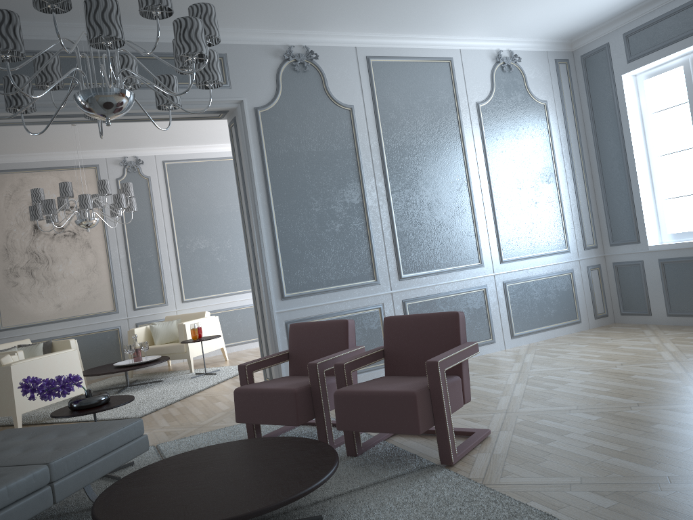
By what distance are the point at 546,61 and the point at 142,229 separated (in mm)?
5063

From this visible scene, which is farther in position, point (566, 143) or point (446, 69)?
point (566, 143)

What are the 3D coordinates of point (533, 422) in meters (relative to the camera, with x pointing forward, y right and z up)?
(3.07, 0.96, -0.88)

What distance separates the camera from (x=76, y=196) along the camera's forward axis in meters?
7.26

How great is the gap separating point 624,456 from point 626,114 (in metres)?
3.84

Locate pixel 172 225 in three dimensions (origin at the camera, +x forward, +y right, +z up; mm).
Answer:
(7692, -2234, 304)

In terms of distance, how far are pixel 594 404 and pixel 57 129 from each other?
5664 millimetres

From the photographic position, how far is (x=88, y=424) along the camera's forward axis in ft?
9.17

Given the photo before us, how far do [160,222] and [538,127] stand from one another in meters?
4.71

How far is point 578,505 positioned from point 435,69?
3925 mm

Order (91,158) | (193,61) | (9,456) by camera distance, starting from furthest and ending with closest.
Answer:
(91,158)
(9,456)
(193,61)

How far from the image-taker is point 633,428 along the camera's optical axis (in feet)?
9.03

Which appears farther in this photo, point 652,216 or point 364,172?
point 652,216

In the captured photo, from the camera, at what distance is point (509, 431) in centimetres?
297

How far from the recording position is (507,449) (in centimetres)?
272

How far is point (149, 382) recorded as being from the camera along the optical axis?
6.16m

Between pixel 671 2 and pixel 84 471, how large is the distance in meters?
5.30

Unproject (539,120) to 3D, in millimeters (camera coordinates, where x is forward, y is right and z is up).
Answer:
(5587, 1793, 1197)

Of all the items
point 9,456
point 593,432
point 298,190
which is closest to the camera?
point 9,456

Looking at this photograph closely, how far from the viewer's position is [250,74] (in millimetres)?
4459

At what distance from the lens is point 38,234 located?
706cm

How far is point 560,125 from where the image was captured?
18.7ft
